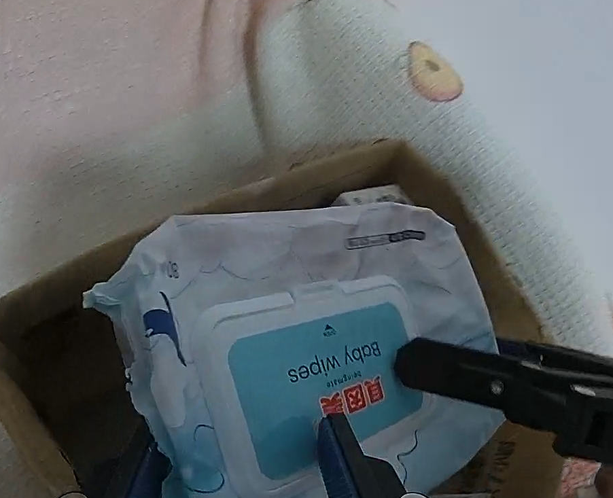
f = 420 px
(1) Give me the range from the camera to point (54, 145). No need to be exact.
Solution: 12 in
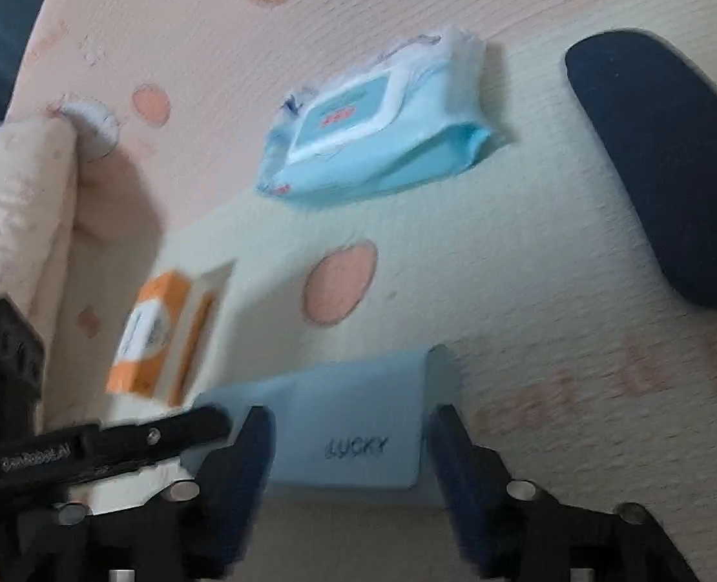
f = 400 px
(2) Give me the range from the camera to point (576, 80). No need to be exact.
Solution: 6 in
